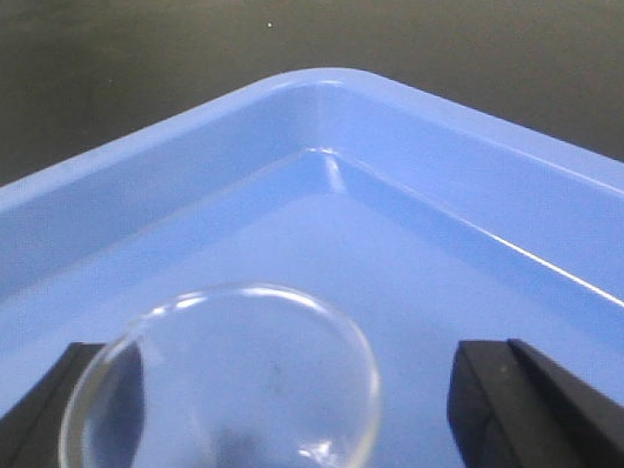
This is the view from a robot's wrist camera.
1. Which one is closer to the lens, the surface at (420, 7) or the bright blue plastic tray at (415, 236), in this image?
the bright blue plastic tray at (415, 236)
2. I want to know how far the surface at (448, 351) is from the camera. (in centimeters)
16.4 centimeters
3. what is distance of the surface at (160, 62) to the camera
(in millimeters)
336 millimeters
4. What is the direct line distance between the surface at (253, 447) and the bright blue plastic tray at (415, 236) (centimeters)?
10.0 centimeters
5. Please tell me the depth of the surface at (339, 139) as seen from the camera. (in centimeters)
23.4 centimeters
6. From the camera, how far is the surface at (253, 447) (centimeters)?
12.3 centimeters
